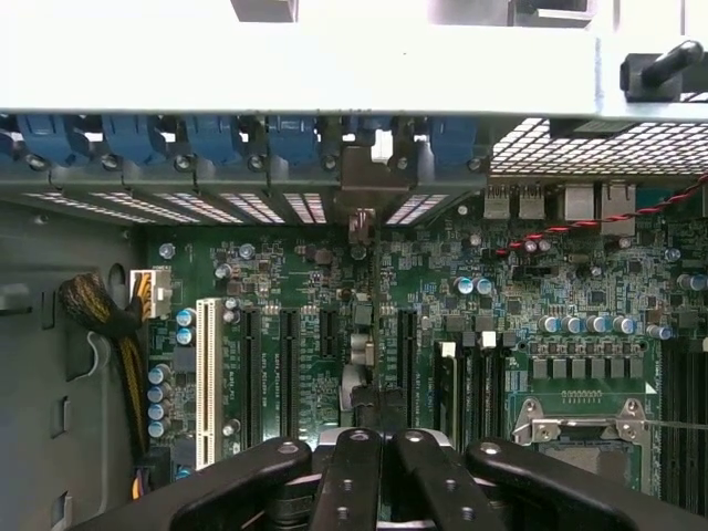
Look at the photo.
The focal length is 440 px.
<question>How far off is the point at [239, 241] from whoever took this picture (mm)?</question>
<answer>230 mm.</answer>
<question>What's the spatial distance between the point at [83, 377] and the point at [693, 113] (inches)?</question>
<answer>8.7 in.</answer>
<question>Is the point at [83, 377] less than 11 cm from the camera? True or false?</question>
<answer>False.</answer>
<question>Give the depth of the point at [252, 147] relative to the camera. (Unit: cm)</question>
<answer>12.0 cm.</answer>
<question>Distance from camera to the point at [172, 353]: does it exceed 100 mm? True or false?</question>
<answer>True.</answer>
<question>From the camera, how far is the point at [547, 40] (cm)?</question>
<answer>8.2 cm.</answer>
